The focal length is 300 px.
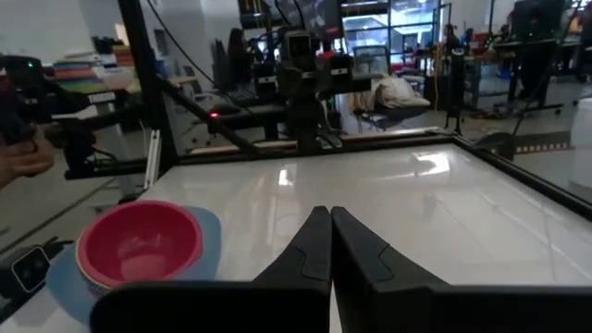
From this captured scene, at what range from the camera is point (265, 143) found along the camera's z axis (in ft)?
2.722

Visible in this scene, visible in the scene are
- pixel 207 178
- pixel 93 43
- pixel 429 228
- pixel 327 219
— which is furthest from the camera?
pixel 93 43

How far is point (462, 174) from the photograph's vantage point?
1.875 ft

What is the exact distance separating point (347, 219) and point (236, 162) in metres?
0.693

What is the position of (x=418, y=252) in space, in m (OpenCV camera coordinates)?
(0.152, 0.107, 0.377)

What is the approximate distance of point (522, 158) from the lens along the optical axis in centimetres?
251.5

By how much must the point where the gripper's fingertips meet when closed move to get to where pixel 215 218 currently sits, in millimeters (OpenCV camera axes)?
(-111, 44, 257)

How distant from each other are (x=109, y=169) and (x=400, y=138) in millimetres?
753

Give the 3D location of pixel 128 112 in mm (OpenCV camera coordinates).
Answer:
(-436, -142, 764)

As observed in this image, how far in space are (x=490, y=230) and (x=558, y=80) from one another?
476.0 cm

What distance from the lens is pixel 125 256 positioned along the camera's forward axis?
1.084 ft

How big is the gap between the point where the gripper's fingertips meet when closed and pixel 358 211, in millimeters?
389

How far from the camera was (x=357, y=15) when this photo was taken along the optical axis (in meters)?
4.014

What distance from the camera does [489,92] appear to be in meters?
3.567

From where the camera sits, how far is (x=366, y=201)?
1.678ft

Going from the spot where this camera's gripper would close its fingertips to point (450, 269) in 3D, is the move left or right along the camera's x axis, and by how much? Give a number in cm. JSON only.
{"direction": "right", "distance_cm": 16.6}

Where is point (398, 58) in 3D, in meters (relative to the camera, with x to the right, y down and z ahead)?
(1.377, -1.497, 4.101)

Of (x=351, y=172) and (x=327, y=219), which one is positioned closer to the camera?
(x=327, y=219)

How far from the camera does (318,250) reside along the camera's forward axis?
72 millimetres

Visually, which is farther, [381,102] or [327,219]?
[381,102]

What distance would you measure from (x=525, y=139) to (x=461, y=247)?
10.365 ft

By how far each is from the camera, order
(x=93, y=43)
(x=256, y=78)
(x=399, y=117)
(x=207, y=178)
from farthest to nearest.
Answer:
(x=93, y=43) → (x=399, y=117) → (x=207, y=178) → (x=256, y=78)

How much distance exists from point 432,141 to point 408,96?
166.0 centimetres

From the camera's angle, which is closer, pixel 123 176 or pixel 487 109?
pixel 123 176

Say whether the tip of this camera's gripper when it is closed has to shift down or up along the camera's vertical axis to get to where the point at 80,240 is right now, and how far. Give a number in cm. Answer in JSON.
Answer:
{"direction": "down", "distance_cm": 5.3}

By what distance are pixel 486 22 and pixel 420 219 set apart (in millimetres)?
4429

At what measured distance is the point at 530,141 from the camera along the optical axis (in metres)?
2.788
